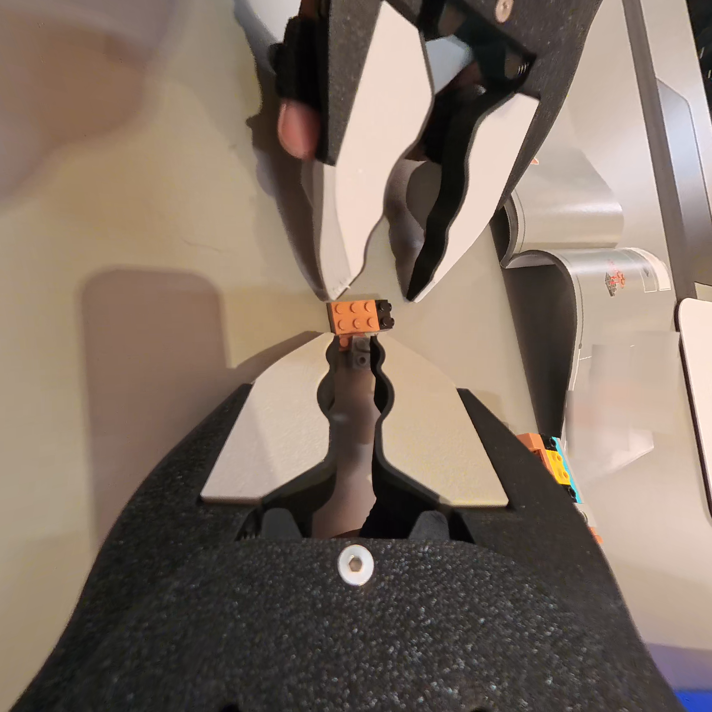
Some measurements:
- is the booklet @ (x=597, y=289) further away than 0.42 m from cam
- no
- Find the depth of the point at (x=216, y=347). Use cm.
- 12.9 cm
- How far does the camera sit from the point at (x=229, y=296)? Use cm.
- 13.4 cm
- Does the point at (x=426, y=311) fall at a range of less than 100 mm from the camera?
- no
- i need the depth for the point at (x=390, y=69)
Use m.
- 0.089 m
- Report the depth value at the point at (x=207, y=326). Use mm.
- 129 mm
